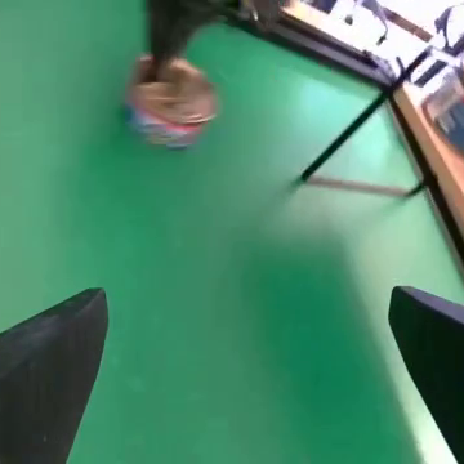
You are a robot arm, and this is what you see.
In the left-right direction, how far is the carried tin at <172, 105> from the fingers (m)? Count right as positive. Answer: -0.050
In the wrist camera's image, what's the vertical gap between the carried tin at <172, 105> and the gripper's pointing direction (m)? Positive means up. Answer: +0.031
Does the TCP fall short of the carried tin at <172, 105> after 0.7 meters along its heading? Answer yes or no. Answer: no
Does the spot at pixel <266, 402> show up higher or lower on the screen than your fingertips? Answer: lower
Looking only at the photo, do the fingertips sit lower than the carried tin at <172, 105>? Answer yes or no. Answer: yes
